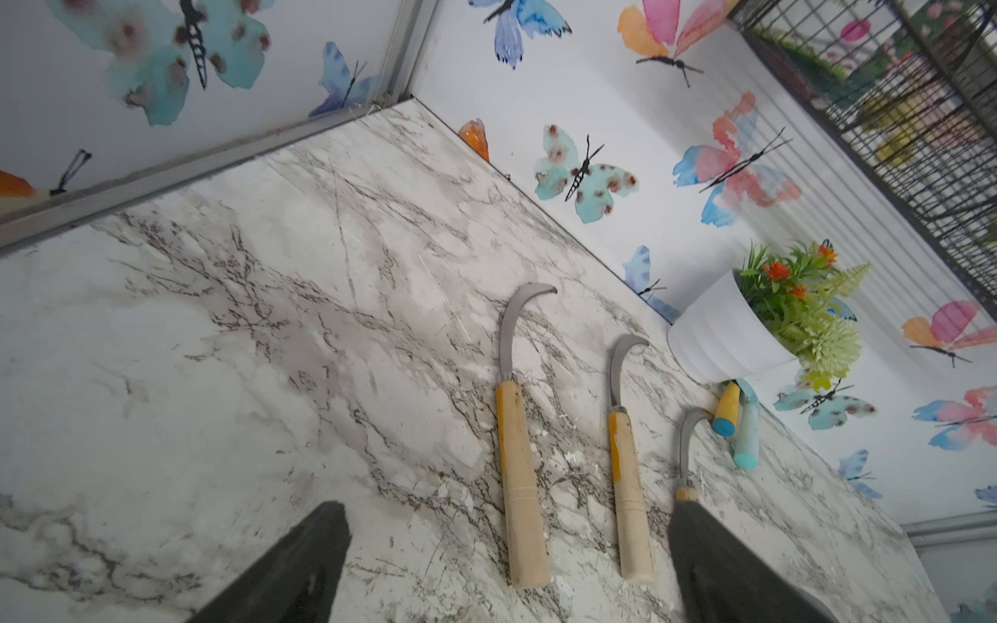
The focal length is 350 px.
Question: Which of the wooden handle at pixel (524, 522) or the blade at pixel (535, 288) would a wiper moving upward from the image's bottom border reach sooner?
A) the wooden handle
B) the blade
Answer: A)

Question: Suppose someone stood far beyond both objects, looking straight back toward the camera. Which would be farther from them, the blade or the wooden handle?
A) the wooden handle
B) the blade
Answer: A)

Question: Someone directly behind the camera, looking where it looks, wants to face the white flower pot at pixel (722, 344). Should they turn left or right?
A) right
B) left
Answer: A)

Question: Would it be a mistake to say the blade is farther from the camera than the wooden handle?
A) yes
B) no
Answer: B)

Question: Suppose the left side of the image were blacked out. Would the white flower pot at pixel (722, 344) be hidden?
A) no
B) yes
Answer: A)

